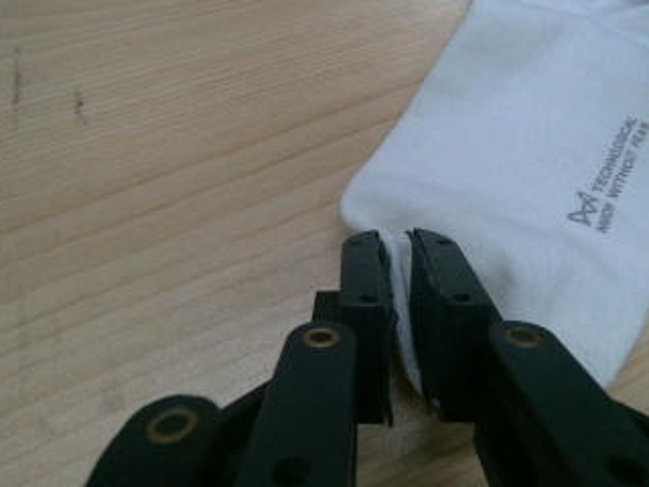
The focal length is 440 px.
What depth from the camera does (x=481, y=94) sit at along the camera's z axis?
12.2cm

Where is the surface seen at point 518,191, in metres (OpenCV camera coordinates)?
(0.046, -0.012, 0.100)

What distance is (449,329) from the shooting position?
0.236ft

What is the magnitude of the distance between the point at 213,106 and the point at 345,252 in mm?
82

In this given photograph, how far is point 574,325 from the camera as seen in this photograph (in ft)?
0.282

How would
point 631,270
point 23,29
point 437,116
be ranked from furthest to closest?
point 23,29 → point 437,116 → point 631,270

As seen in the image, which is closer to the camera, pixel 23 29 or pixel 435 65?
pixel 435 65

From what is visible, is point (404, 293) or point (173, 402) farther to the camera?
point (404, 293)

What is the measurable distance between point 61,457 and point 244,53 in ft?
0.422

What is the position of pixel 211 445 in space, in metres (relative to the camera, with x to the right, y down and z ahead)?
(-0.014, 0.025, 0.056)

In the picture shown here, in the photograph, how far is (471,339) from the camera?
7.2 cm

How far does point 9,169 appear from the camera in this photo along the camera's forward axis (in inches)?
5.48

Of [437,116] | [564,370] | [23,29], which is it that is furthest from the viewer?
[23,29]

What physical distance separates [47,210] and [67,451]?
6.8 centimetres

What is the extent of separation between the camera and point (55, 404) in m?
0.107

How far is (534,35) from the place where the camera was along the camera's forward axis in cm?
12.9

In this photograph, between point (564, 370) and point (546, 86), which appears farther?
point (546, 86)

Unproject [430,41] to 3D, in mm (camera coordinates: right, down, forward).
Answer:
(37, -69, 148)

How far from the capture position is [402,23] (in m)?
0.153

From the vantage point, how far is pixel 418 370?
85 millimetres

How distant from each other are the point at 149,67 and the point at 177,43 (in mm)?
14

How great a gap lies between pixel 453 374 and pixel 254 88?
111mm

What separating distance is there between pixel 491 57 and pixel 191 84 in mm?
96
